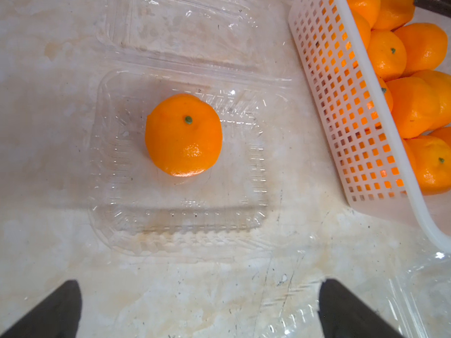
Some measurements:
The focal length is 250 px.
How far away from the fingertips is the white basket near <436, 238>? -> 22 centimetres
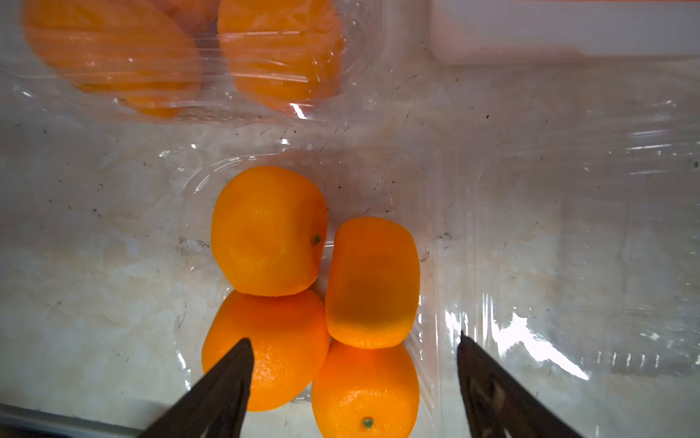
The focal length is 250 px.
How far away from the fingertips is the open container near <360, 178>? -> 13 centimetres
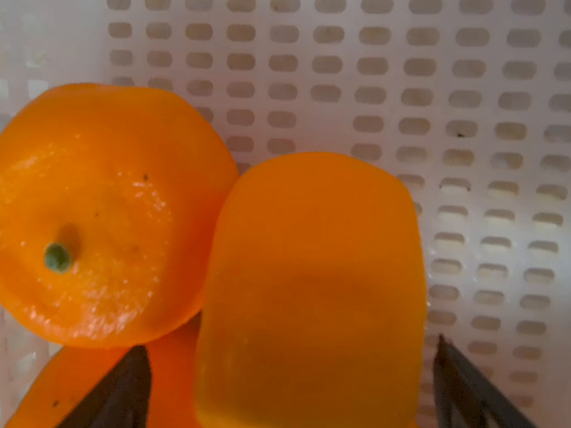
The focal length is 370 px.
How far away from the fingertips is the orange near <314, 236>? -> 4 centimetres
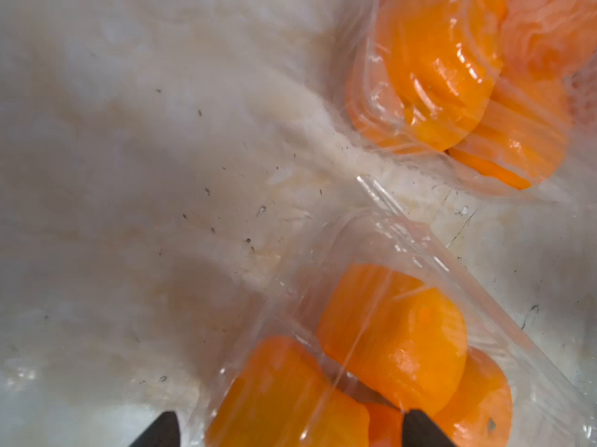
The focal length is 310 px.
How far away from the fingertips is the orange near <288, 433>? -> 3 centimetres
